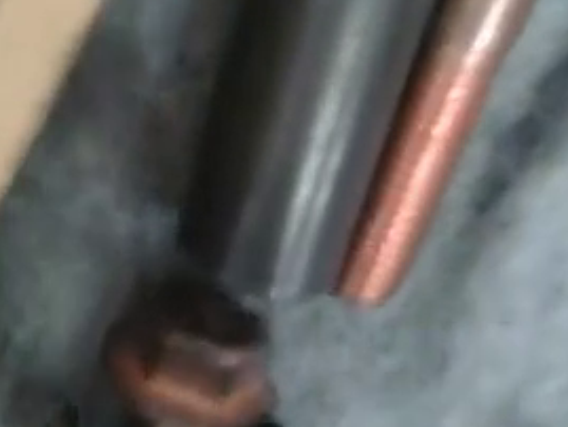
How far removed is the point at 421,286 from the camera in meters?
0.120

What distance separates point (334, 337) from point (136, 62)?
4.2cm

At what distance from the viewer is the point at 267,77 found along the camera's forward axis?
103mm

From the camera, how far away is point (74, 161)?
0.113 metres

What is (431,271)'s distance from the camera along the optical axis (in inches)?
4.71

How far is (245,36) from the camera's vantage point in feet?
0.344

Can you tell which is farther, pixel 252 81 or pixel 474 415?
pixel 474 415

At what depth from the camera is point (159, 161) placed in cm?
11.4

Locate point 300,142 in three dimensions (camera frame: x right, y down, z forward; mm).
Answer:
(2, -7, 103)

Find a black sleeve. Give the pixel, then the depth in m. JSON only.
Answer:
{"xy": [322, 110], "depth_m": 0.103}

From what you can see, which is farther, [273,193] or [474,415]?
[474,415]

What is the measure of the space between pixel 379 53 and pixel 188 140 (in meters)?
0.025

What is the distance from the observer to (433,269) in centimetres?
12.0

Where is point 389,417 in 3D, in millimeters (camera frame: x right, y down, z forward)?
(14, 27, 125)

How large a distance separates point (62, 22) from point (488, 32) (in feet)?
0.165

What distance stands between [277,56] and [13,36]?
0.035 m

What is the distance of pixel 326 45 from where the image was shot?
101mm
